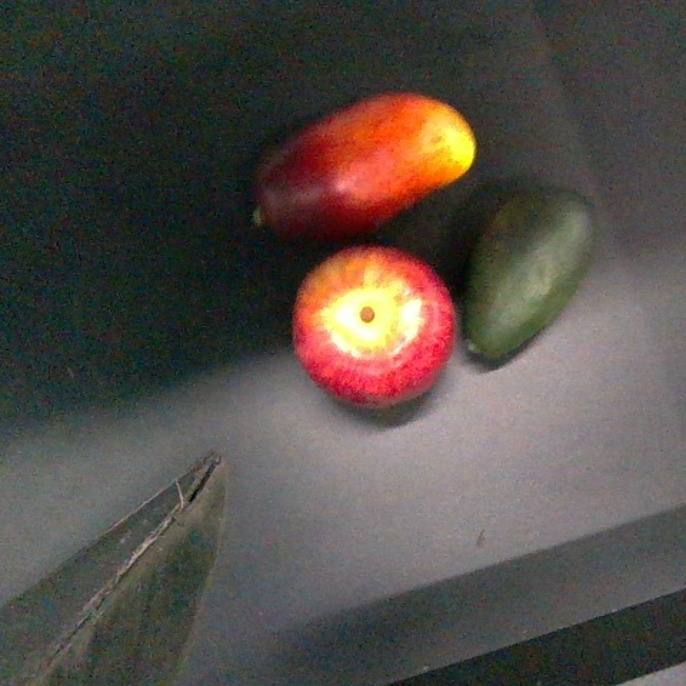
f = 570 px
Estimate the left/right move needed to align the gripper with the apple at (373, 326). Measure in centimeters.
left 2.4
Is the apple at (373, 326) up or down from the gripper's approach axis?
down
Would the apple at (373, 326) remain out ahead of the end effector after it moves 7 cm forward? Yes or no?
yes
